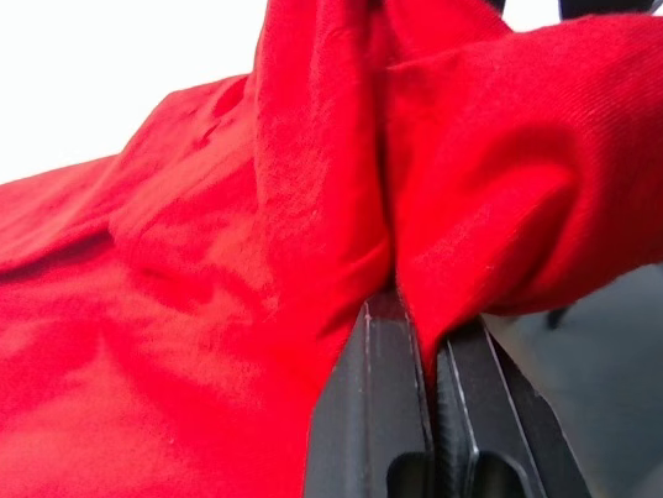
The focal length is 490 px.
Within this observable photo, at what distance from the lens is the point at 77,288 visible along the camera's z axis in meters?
0.171

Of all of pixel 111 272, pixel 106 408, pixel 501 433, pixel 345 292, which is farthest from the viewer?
pixel 111 272

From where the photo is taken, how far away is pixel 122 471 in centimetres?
10.2

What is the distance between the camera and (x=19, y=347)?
155mm

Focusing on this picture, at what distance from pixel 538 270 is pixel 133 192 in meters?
0.161

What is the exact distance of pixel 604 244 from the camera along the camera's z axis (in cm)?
6.8

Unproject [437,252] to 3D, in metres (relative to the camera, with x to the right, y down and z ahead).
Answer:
(0.017, 0.001, 0.077)

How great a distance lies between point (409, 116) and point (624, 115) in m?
0.046

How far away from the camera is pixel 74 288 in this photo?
0.563 ft

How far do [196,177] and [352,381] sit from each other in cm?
10.1

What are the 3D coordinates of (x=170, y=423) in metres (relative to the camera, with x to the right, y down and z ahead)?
(-0.035, 0.038, 0.108)

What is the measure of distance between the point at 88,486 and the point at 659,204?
119mm

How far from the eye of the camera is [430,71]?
0.098 m

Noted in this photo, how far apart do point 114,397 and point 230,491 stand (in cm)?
4.6

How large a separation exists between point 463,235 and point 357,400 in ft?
0.095

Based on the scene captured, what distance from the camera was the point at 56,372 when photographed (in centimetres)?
14.1

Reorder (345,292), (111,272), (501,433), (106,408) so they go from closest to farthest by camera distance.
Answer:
(501,433)
(345,292)
(106,408)
(111,272)

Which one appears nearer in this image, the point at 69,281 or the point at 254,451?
the point at 254,451

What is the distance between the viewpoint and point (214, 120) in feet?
0.623

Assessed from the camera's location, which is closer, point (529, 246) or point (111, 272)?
point (529, 246)

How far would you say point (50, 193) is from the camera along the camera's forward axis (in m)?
0.226

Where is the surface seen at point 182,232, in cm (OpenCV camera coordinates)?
(-4.2, -0.4, 13.8)

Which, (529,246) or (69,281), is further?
(69,281)
